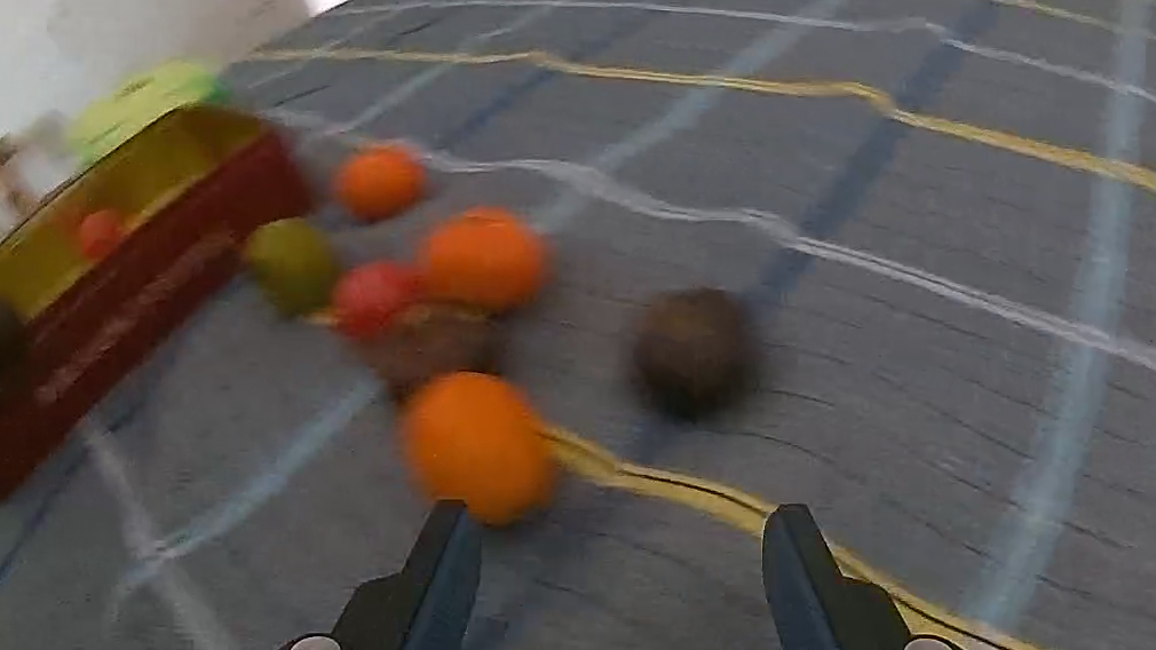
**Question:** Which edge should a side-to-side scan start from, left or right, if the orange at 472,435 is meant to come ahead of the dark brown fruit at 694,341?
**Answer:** Left

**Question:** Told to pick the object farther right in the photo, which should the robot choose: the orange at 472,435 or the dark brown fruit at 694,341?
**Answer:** The dark brown fruit

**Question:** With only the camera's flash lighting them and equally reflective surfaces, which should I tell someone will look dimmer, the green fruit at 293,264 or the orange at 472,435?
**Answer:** The green fruit

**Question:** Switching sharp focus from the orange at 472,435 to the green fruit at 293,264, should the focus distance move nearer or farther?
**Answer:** Farther

